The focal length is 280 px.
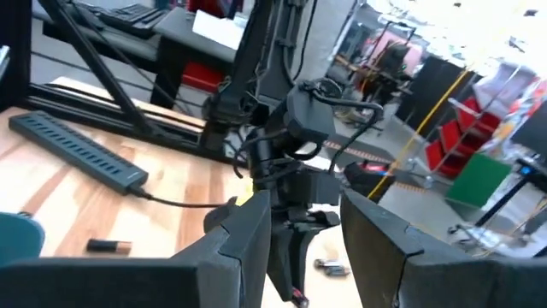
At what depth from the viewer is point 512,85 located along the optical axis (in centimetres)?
333.5

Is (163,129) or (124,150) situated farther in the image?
(163,129)

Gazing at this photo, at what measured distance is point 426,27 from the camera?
467.0cm

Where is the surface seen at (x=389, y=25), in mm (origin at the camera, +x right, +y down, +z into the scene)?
(2001, -2346, 4925)

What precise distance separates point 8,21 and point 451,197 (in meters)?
4.606

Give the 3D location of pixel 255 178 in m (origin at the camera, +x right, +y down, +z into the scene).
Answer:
(-0.027, 0.028, 0.340)

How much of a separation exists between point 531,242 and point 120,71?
14.063 ft

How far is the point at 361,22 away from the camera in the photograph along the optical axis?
510.6cm

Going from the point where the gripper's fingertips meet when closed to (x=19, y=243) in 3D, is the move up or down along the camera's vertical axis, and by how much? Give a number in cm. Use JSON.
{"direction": "down", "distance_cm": 6.6}

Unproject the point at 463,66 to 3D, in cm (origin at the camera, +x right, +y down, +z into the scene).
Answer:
(300.6, -144.8, 442.1)

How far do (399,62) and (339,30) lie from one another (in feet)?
9.809

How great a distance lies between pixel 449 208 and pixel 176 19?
155.87 inches

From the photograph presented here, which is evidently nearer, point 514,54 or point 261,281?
point 261,281

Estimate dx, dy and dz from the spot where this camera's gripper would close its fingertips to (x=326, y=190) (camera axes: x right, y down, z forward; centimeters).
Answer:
(4.3, 1.9, 19.4)

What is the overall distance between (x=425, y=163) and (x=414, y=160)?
7.33 inches

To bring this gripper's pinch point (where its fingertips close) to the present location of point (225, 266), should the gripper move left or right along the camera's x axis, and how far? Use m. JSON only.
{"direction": "left", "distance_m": 0.021}

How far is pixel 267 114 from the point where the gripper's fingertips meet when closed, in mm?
271

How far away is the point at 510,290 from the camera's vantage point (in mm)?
35

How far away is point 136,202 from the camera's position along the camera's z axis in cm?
43.4

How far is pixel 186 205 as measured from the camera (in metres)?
0.454

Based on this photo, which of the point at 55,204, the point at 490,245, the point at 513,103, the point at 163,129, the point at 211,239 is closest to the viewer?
the point at 211,239

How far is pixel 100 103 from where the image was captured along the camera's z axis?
23.12 inches

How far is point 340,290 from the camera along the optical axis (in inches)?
18.19

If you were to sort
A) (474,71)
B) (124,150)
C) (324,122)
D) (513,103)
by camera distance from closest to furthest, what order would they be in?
(324,122)
(124,150)
(513,103)
(474,71)

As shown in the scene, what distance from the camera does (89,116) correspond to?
53.6 cm

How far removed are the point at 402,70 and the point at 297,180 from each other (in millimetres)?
5208

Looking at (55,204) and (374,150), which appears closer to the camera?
(55,204)
